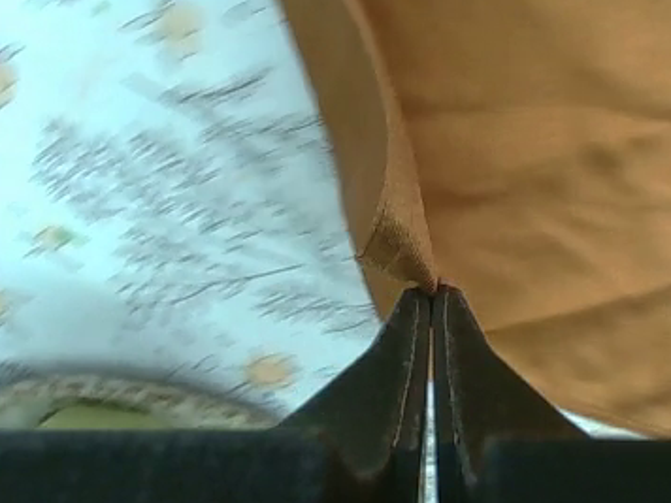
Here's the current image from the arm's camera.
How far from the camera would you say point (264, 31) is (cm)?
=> 22.1
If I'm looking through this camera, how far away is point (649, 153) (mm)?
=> 224
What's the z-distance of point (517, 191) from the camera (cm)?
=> 23.6
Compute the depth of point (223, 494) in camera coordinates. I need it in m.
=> 0.034
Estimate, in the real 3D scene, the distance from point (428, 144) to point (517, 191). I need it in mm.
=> 33
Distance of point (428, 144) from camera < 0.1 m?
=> nope
